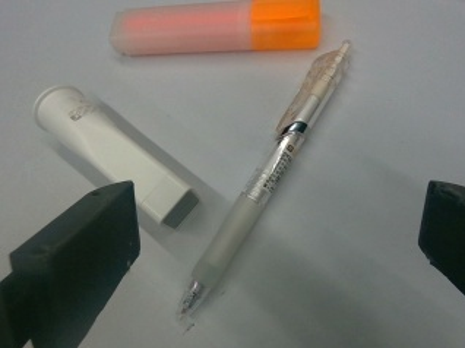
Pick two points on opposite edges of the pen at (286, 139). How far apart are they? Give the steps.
Physical size: about 15.5 cm
Opposite edges: (183, 318), (344, 41)
Size in pixels = sqrt((344 - 183)^2 + (318 - 41)^2) = 320 px
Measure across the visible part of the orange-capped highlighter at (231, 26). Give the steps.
Physical size: about 11.3 cm
Opposite edges: (111, 31), (318, 23)
Size in pixels = sqrt((318 - 111)^2 + (31 - 23)^2) = 207 px
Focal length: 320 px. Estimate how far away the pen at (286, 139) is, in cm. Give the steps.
Depth = focal length * physical size / size in pixels = 320 * 15.5 / 320 = 15.5 cm
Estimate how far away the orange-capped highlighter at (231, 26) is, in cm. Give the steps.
Depth = focal length * physical size / size in pixels = 320 * 11.3 / 207 = 17.5 cm
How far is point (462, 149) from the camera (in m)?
0.14
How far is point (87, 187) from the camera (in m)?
0.16
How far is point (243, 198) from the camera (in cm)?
14.4
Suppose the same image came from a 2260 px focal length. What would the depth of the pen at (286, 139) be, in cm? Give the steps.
Depth = focal length * physical size / size in pixels = 2260 * 15.5 / 320 = 109.5 cm
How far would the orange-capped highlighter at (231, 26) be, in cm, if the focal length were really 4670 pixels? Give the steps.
Depth = focal length * physical size / size in pixels = 4670 * 11.3 / 207 = 254.9 cm
